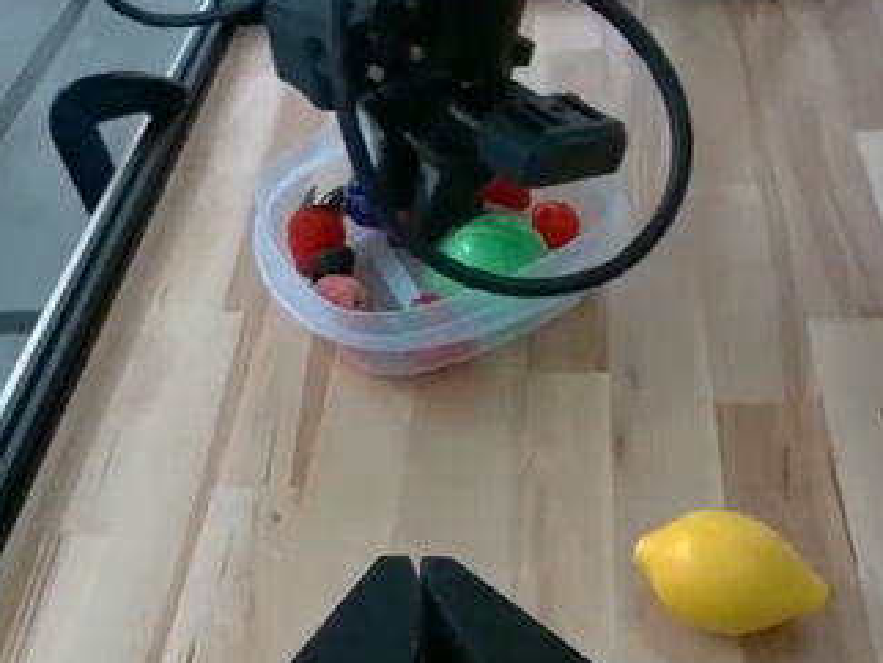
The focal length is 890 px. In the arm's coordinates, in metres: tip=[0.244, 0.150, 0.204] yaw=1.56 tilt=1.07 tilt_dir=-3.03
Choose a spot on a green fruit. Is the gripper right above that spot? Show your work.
Green fruit: pixel (492, 245)
Where the gripper would land: below the image
Offset right in the image ≈ 0.021 m
Offset up in the image ≈ 0.286 m
Image right, in the arm's axes = (cos(yaw), sin(yaw)) = (cos(1.56), sin(1.56)) = (0.011, 1.000)
Image up, in the arm's axes = (-sin(yaw), cos(yaw)) = (-1.000, 0.011)
Move = offset right × image right + offset up × image up = 0.021 × (0.011, 1.000) + 0.286 × (-1.000, 0.011) = (-0.286, 0.024) m
Target = tip + move = (0.244, 0.150) + (-0.286, 0.024) = (-0.042, 0.174) m
Distance to move = √((-0.286)² + 0.024²) = 0.287 m
Lined up (within 0.02 m)? 0.287 ≥ 0.02, so no
